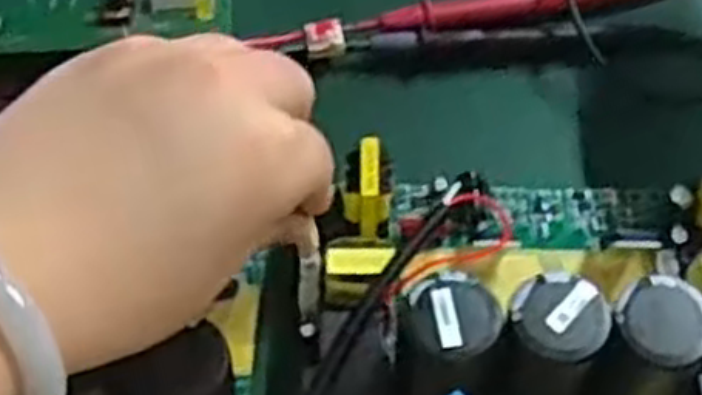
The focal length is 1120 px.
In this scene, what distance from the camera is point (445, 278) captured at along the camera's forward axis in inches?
12.72

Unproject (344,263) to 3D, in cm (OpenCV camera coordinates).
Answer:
(-0.2, 2.1, 35.5)

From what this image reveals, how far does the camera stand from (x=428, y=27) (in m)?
0.430

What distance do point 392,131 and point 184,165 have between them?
0.523 feet

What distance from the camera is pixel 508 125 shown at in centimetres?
41.7

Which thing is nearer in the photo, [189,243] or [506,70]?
[189,243]

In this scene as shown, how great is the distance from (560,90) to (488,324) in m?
0.139

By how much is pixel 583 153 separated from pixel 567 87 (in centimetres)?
2.9

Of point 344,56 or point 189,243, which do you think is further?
point 344,56

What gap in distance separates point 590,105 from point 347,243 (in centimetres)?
11.8

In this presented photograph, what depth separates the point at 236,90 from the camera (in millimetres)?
281

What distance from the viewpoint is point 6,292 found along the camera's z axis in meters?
0.241

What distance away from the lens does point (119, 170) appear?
26.2cm

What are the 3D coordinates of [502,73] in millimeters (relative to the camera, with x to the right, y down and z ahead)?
(58, -48, 428)

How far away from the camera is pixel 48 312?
24.5 centimetres

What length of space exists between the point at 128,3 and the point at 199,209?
171mm

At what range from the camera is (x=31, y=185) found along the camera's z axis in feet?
0.845

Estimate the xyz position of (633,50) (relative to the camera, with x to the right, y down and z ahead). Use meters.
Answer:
(0.110, -0.057, 0.433)

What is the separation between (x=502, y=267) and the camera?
1.259ft

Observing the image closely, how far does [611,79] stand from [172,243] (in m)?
0.222
